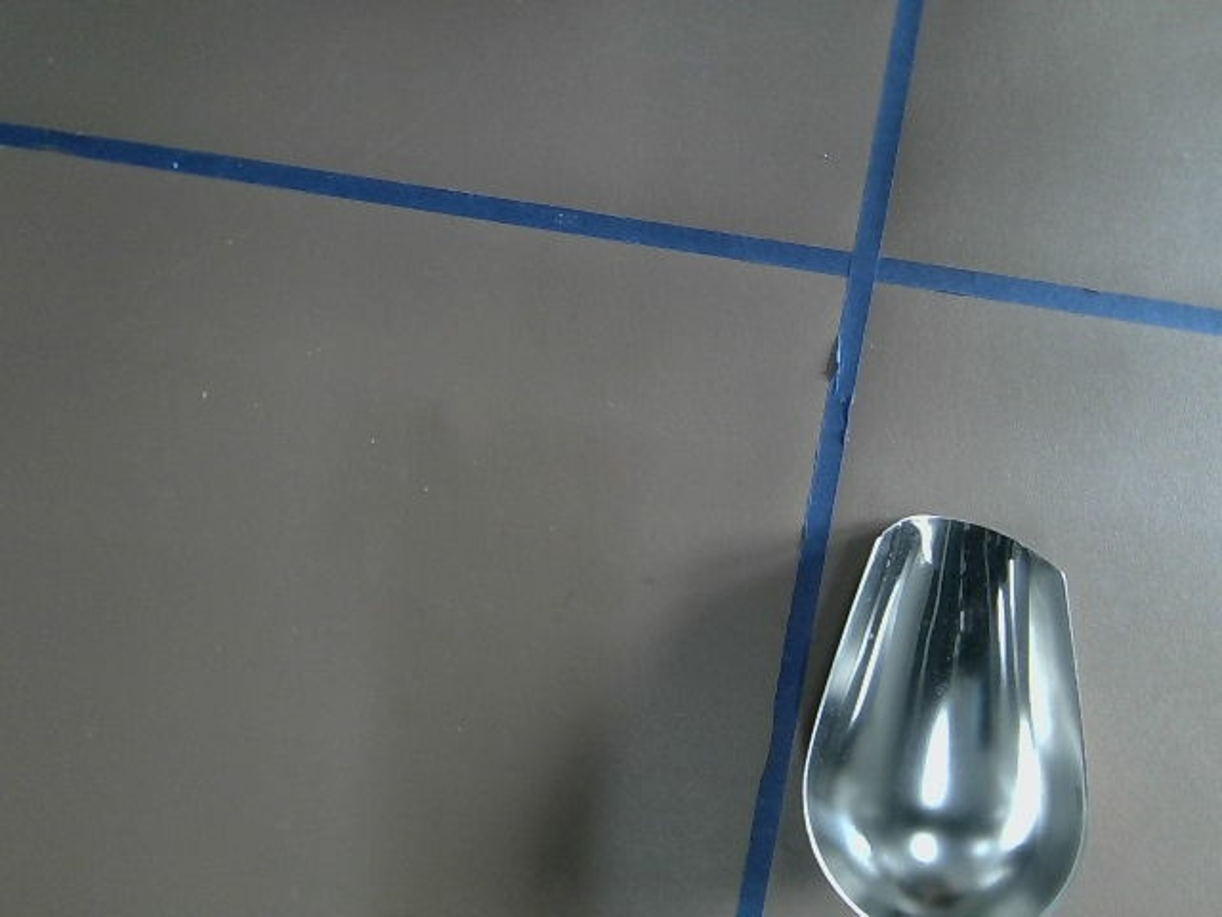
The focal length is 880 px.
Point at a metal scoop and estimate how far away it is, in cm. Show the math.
Pixel: (948, 725)
Edges: (816, 716), (1079, 716)
Size in the image = 1079 − 816 = 263 px
Real size ≈ 9.7 cm
Distance from the camera = focal length × real size ÷ size in the image = 880 × 9.7 ÷ 263 = 32.5 cm
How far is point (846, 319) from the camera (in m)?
0.36
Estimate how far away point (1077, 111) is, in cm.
35.2
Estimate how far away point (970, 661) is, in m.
0.33
